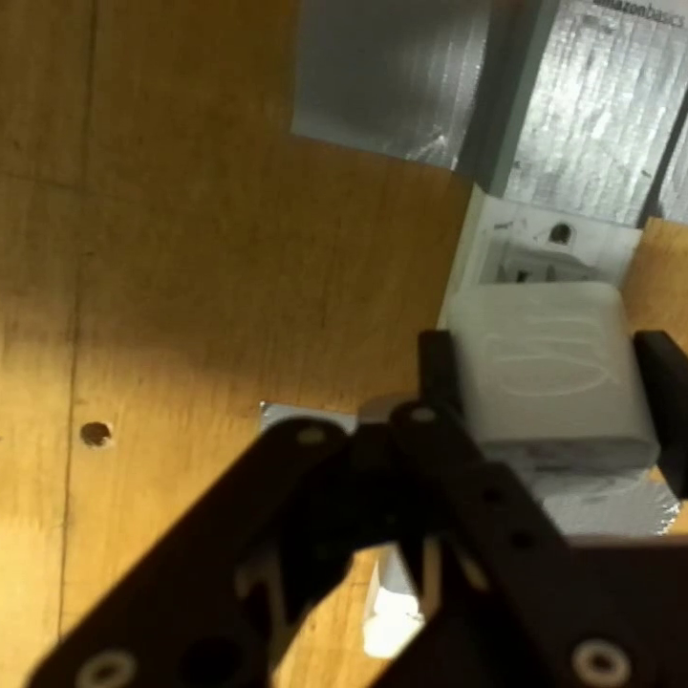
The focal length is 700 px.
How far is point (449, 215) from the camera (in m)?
0.206
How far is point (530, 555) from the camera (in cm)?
8.1
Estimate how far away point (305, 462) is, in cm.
10.9
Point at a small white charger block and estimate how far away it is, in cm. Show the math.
Location: (549, 376)
Opposite edges: (524, 284), (578, 496)
Span in the image = sqrt((578 - 524)^2 + (496 - 284)^2) = 219 px
True span ≈ 5.2 cm
Distance from the camera = focal length * true span / span in the image = 700 * 5.2 / 219 = 16.6 cm
